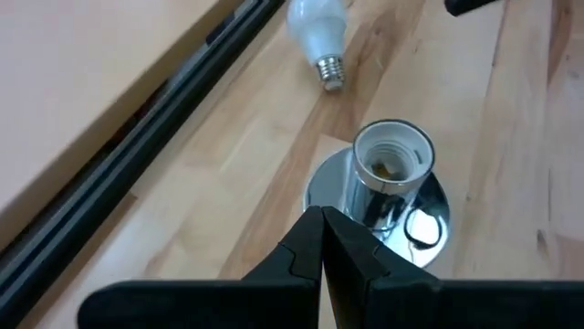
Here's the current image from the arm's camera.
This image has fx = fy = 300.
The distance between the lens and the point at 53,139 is 10.4 in.
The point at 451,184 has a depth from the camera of 8.7 in.
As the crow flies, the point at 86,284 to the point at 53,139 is 5.7 in.
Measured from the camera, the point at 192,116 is 10.8 in away.
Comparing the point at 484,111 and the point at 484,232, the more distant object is the point at 484,111.
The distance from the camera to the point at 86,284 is 7.9 in.
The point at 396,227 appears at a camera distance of 7.3 in.
